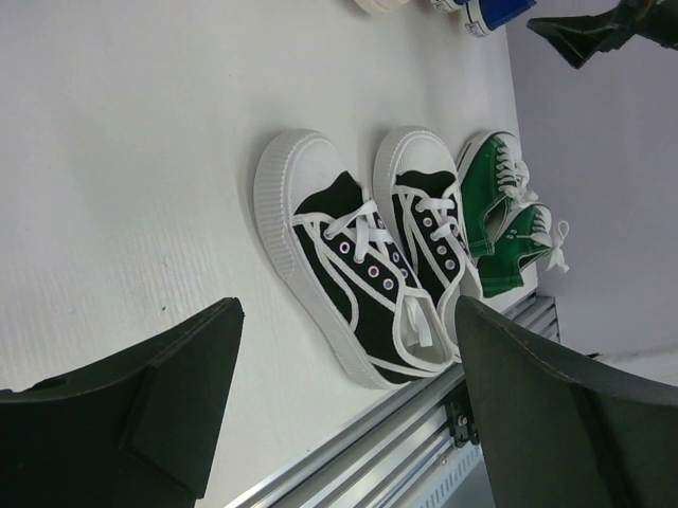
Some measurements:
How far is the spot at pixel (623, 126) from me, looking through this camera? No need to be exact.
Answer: Around 0.66m.
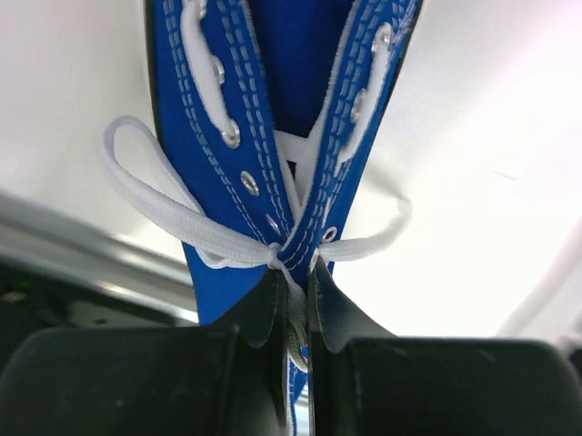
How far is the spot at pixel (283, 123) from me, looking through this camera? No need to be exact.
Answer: Around 0.13m.
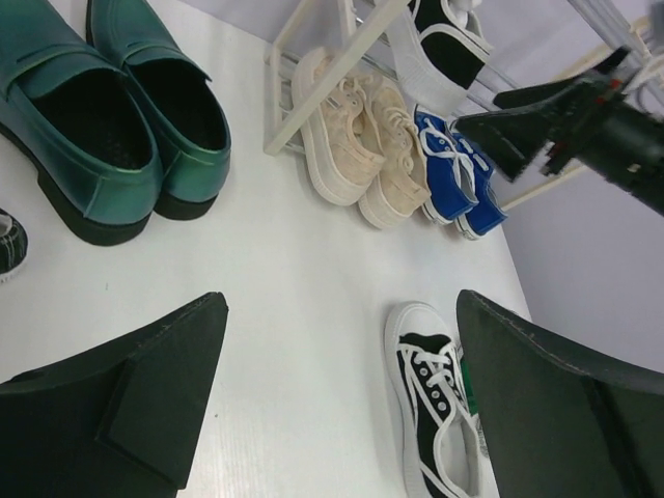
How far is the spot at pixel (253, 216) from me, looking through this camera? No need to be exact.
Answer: Around 0.50m.
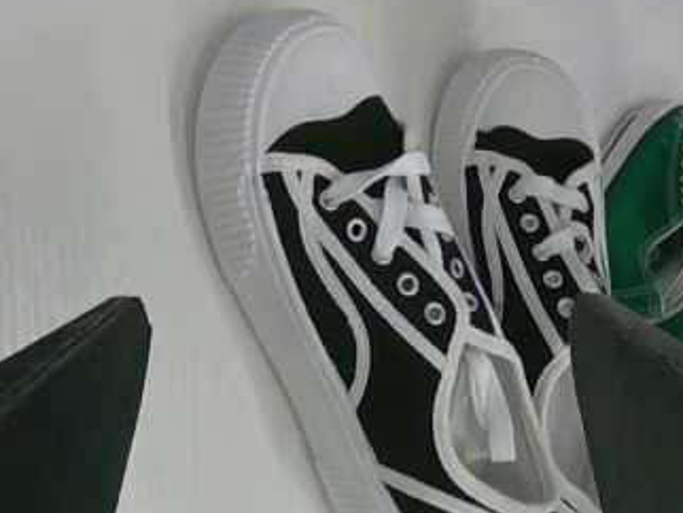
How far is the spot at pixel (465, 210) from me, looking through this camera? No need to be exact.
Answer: Around 0.41m.
